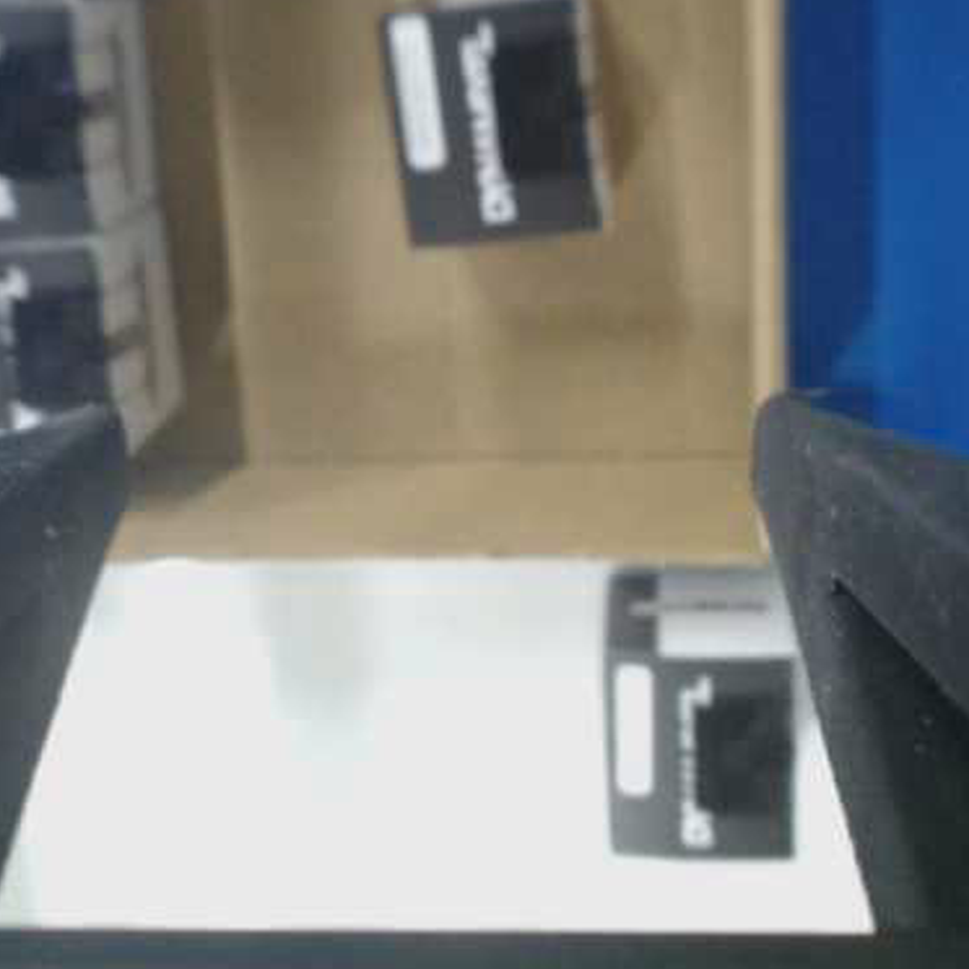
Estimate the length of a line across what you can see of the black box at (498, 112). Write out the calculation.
Actual size ≈ 4.6 cm
Endpoints: (395, 124), (591, 102)
Apparent size = √((591 − 395)² + (124 − 102)²) = 197 px
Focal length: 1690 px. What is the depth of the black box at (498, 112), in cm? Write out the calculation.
Distance = focal length × actual size ÷ apparent size = 1690 × 4.6 ÷ 197 = 39.5 cm
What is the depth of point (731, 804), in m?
0.433
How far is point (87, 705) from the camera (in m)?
0.517
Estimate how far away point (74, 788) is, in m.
0.526
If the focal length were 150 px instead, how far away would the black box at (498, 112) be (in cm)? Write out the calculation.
Distance = focal length × actual size ÷ apparent size = 150 × 4.6 ÷ 197 = 3.5 cm
